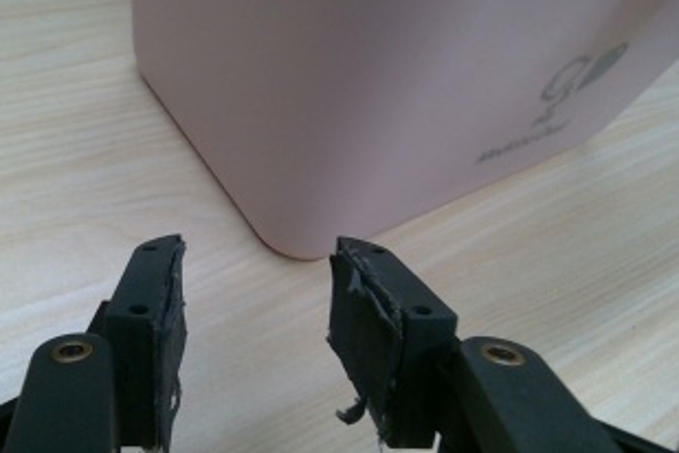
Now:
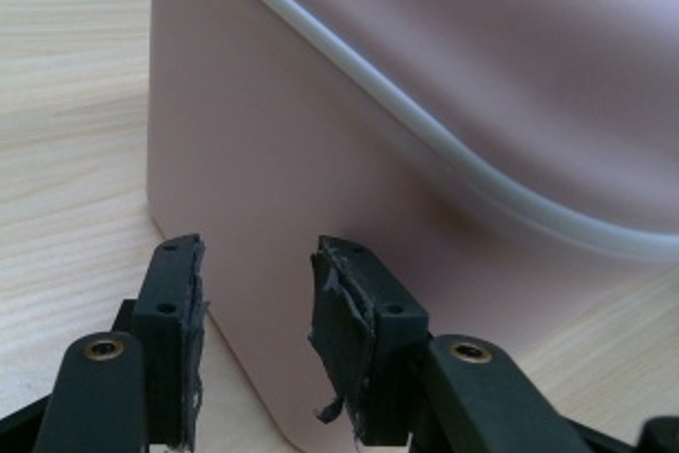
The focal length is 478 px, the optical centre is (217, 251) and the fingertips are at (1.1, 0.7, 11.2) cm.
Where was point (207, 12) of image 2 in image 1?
out of view
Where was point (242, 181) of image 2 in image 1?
out of view
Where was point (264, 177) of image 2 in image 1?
out of view
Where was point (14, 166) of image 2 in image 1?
[7, 33]
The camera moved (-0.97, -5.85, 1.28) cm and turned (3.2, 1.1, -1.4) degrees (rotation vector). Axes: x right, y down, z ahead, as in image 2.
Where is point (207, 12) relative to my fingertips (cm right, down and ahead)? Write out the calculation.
In image 1: out of view, so can't triangulate
Depth by eye ≈ 12.6 cm
Right of the camera = (x - centre x) · depth / focal length = (207 - 217) · 12.6 / 478 = -0.3 cm
Down from the camera = (y - centre y) · depth / focal length = (12 - 251) · 12.6 / 478 = -6.3 cm
From the fingertips = (right, down, depth) - fingertips = (-0.3, -6.3, 12.6) - (1.1, 0.7, 11.2) = (-1.4, -7.0, 1.4) cm
Between the fingers? no
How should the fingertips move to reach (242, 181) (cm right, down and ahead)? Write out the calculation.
In image 1: out of view, so can't triangulate
Depth by eye ≈ 14.4 cm
Right of the camera = (x - centre x) · depth / focal length = (242 - 217) · 14.4 / 478 = 0.8 cm
Down from the camera = (y - centre y) · depth / focal length = (181 - 251) · 14.4 / 478 = -2.1 cm
From the fingertips = (right, down, depth) - fingertips = (0.8, -2.1, 14.4) - (1.1, 0.7, 11.2) = (-0.3, -2.8, 3.2) cm
Between the fingers? no
